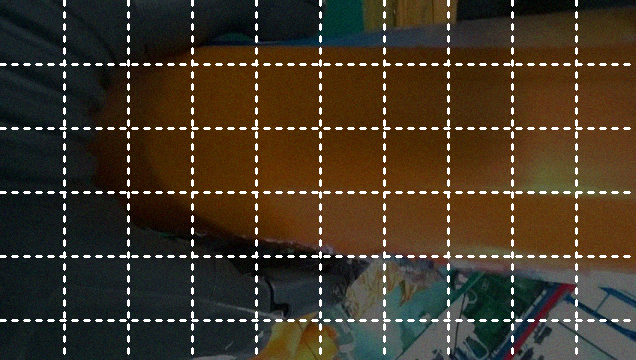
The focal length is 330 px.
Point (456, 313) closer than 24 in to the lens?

No.

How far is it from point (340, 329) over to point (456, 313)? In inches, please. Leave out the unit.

20.1

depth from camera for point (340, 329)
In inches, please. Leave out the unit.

15.3

